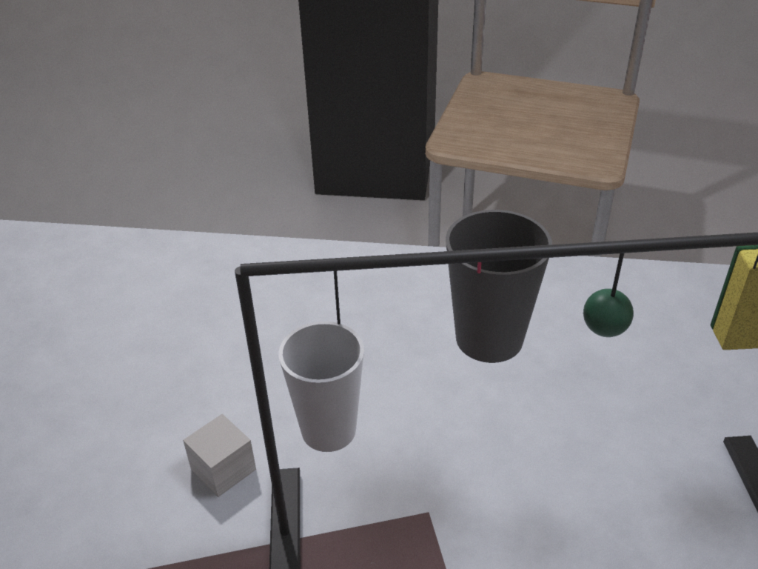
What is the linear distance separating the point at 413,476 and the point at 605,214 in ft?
3.48

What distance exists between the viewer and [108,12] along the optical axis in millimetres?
3615

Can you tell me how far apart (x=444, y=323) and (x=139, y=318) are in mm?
409

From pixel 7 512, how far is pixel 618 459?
0.67 meters

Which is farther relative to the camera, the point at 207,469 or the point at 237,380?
the point at 237,380

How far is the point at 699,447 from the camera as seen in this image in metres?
0.93

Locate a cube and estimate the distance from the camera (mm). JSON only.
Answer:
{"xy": [220, 455], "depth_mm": 873}

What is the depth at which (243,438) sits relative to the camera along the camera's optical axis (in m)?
0.89

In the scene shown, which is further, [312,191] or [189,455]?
[312,191]

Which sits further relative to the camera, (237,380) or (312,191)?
(312,191)

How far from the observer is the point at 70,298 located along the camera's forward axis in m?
1.15

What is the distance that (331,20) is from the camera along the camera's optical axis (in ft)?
7.06

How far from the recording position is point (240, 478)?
2.978 ft

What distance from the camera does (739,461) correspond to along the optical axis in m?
0.90

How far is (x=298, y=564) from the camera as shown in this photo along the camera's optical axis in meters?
0.82

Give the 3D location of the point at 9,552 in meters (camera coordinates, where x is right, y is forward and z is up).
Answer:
(-0.379, 0.849, -0.274)

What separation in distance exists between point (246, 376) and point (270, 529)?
0.23m

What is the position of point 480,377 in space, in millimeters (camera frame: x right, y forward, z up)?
(124, 1019, -114)

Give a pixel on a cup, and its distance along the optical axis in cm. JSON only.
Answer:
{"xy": [491, 295], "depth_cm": 65.1}
